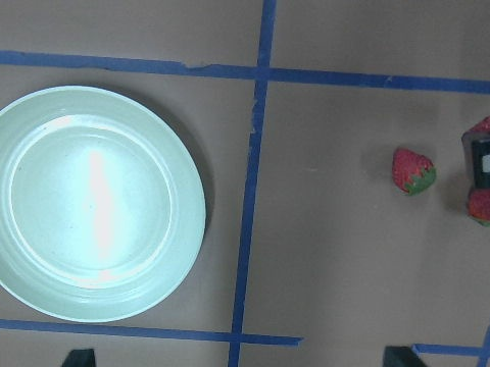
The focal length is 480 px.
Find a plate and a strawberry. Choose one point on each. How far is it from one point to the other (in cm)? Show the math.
Plate: at (84, 199), depth ≈ 40.5 cm
Strawberry: at (412, 168), depth ≈ 37.1 cm
Offset in the image plane ≈ 26.5 cm
Depth offset = 40.5 - 37.1 = 3.4 cm
Distance = sqrt(offset in the image plane^2 + depth offset^2) = sqrt(26.5^2 + 3.4^2) = 26.7 cm
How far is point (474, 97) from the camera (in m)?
0.378
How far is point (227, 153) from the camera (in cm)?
39.6
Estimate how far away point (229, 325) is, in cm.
44.9
